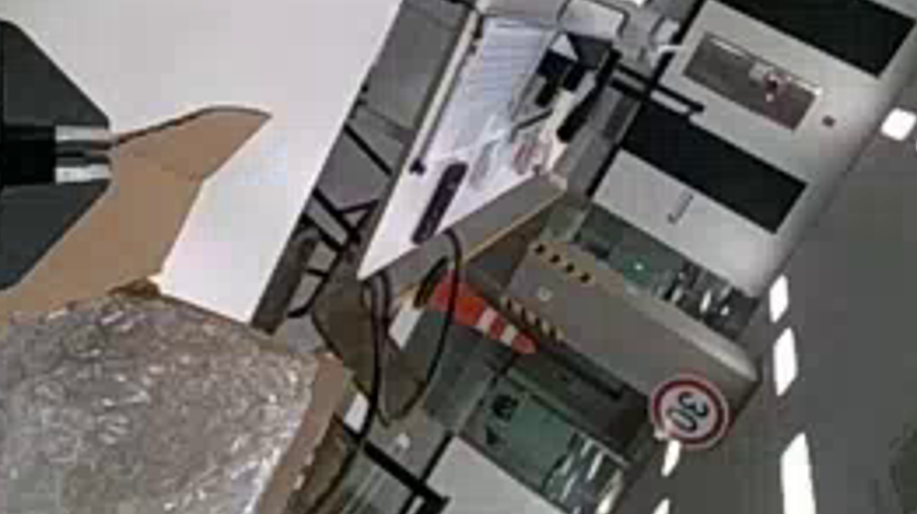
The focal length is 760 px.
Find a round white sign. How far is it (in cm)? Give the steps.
Position in the image: (691, 410)
Endpoints: (654, 402), (729, 418)
Size in the image = sqrt((729 - 654)^2 + (418 - 402)^2) = 77 px
Physical size ≈ 44.1 cm
Depth = focal length * physical size / size in the image = 760 * 44.1 / 77 = 435.3 cm
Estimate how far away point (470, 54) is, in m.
1.047
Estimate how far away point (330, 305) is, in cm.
207.6
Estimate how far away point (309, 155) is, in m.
0.548
